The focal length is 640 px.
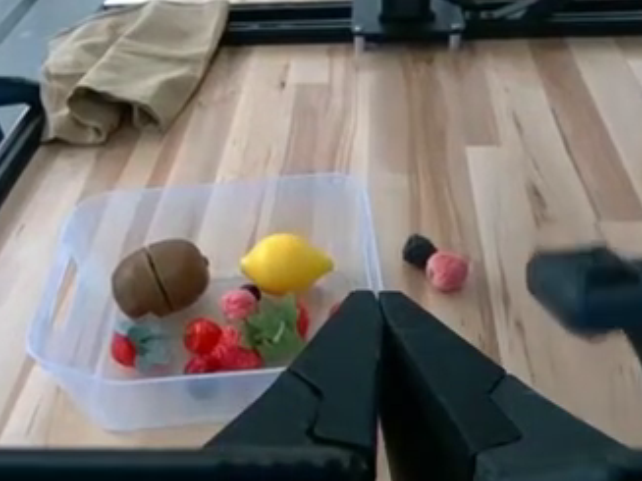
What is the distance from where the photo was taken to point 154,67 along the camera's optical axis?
68.1cm

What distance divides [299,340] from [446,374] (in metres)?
0.350

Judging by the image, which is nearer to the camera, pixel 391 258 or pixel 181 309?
pixel 181 309

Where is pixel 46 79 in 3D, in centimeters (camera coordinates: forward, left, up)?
(65.9, 28.7, 16.9)

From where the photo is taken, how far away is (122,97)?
616 millimetres

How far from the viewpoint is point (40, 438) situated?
38.2 centimetres

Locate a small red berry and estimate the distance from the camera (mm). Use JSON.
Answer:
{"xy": [444, 269], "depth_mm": 457}

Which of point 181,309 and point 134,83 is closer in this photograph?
point 181,309

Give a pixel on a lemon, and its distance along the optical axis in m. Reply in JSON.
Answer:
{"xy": [283, 264], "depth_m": 0.430}

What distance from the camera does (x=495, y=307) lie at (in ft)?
1.483

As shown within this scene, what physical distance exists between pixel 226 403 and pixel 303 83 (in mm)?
424

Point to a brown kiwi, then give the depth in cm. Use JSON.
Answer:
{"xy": [161, 271], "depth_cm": 43.3}

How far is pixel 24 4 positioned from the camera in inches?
115.03

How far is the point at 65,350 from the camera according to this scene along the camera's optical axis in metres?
0.426

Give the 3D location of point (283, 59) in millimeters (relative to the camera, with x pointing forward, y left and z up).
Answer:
(738, 44, 212)

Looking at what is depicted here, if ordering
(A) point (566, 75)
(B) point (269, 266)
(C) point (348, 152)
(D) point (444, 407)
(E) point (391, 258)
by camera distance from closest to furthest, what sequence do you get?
(D) point (444, 407) → (B) point (269, 266) → (E) point (391, 258) → (C) point (348, 152) → (A) point (566, 75)

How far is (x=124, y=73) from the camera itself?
65.8 cm

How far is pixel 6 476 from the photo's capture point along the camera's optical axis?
34mm

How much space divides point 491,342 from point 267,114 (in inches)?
13.63
